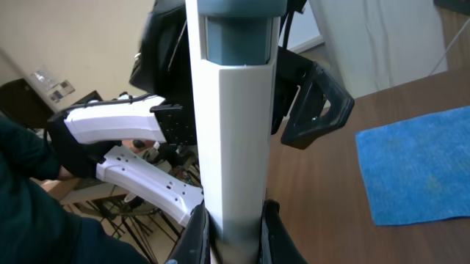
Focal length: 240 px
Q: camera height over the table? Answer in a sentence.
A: It's 425 mm up.
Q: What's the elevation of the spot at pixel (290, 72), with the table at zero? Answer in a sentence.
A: Its height is 367 mm.
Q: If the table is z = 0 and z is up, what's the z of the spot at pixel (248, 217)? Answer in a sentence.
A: Its height is 367 mm.
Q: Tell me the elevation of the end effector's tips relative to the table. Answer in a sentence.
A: I'd estimate 361 mm.
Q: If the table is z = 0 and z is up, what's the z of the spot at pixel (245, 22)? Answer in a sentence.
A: Its height is 421 mm.
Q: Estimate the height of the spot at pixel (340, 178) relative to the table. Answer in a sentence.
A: It's 0 mm up.
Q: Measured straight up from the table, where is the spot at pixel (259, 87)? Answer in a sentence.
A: It's 405 mm up.
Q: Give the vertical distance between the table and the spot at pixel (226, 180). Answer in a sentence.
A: Its height is 384 mm.
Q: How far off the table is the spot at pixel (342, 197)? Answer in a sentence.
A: It's 0 mm up.
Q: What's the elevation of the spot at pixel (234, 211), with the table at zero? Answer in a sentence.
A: It's 372 mm up.
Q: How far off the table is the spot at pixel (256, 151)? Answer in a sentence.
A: Its height is 388 mm.
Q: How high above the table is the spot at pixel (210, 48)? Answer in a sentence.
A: It's 420 mm up.
